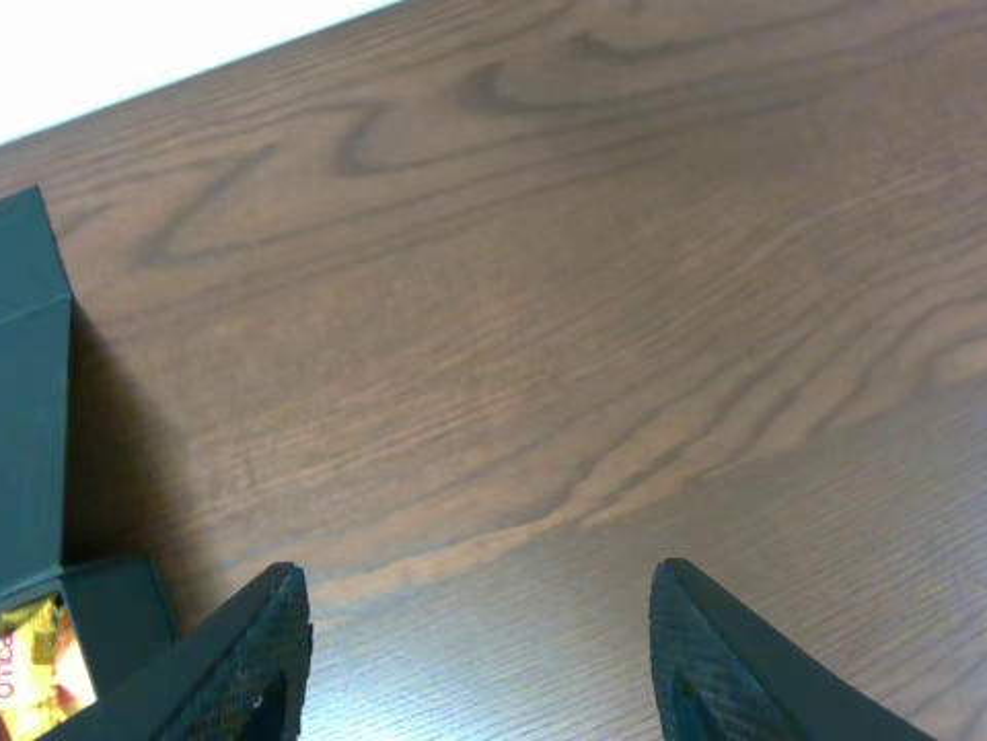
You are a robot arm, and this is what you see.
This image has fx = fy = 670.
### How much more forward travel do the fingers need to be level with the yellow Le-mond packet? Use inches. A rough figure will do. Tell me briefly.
Around 7 inches forward.

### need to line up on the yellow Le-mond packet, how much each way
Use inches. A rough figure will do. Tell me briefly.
10 inches to the left and 8 inches down should do it.

